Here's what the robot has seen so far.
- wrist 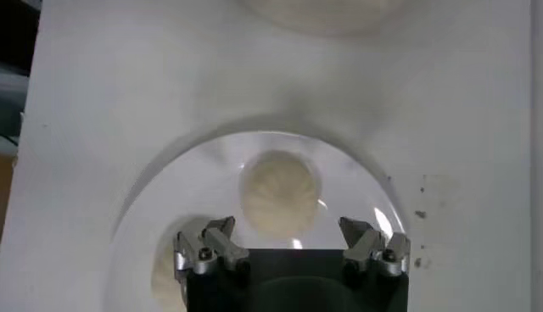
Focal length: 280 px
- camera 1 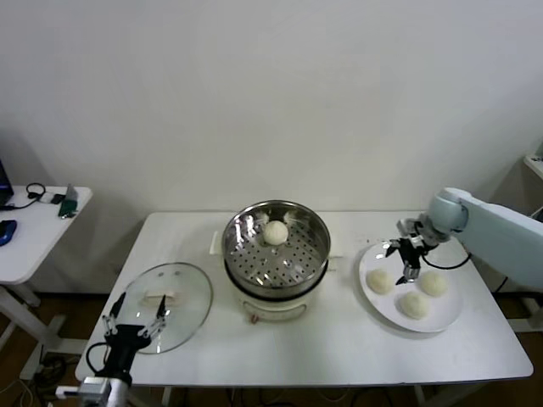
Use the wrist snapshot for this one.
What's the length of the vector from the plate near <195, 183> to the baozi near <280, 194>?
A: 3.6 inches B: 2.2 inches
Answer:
A
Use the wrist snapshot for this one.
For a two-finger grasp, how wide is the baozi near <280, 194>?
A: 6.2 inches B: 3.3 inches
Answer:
B
